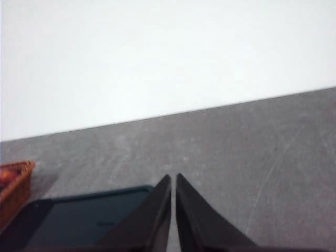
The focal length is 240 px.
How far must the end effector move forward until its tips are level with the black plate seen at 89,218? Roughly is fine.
I'd say 22 cm.
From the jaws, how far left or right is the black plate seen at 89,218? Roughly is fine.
Best guess: 14 cm left.
